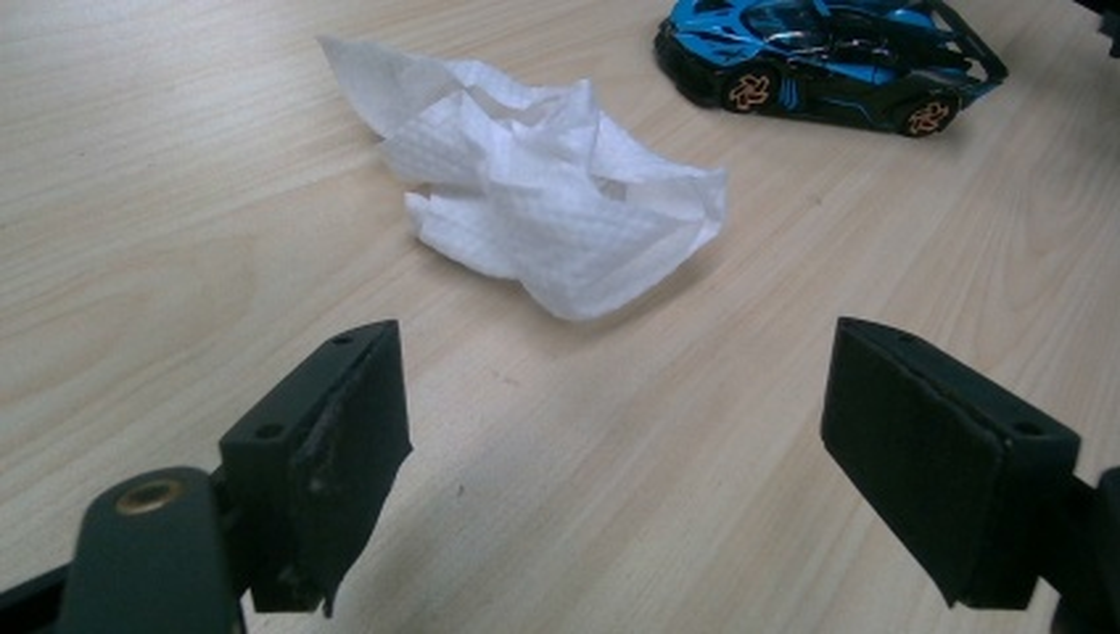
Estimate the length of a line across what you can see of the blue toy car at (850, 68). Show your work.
Physical span: about 15.2 cm
Edges: (664, 68), (1005, 68)
Span in pixels = 1005 - 664 = 341 px
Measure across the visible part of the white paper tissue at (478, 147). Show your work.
Physical span: about 12.4 cm
Edges: (334, 68), (681, 259)
Span in pixels = sqrt((681 - 334)^2 + (259 - 68)^2) = 396 px
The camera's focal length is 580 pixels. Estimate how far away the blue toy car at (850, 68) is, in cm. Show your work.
Distance = focal length * physical span / span in pixels = 580 * 15.2 / 341 = 25.9 cm
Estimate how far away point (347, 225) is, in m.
0.170
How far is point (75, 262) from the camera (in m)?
0.146
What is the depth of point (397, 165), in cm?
17.7
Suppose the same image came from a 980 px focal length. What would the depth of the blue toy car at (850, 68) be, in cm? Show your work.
Distance = focal length * physical span / span in pixels = 980 * 15.2 / 341 = 43.7 cm
